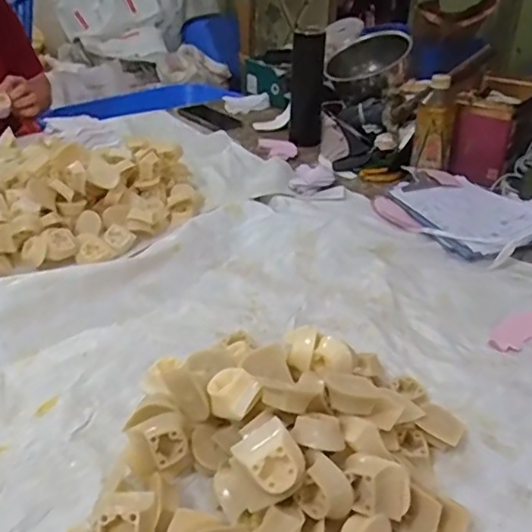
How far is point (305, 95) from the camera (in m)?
1.100
